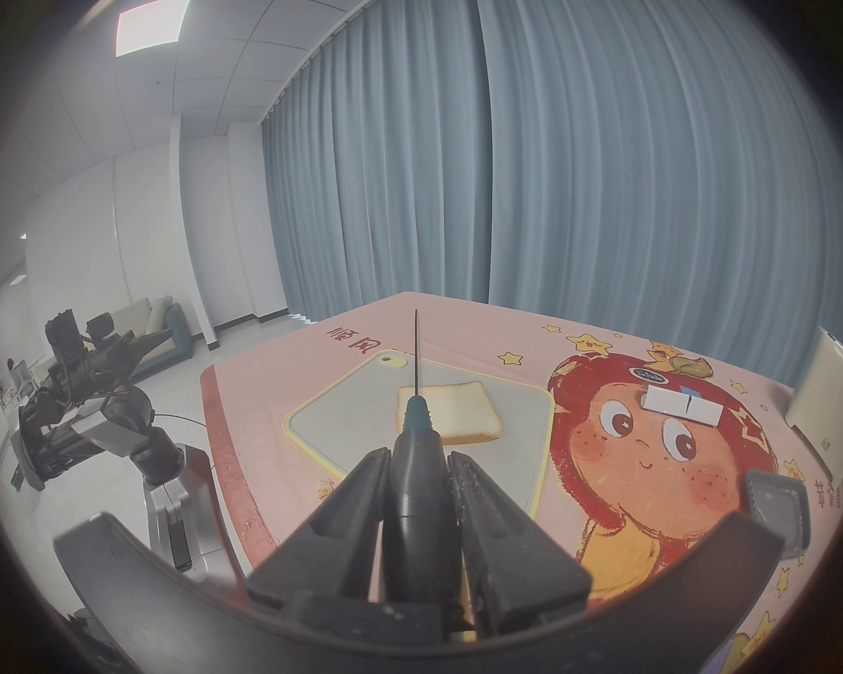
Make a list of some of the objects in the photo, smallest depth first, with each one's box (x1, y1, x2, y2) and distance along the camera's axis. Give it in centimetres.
white bread slice: [396, 381, 503, 445], 21.5 cm
gray cutting board: [285, 351, 554, 515], 23.4 cm

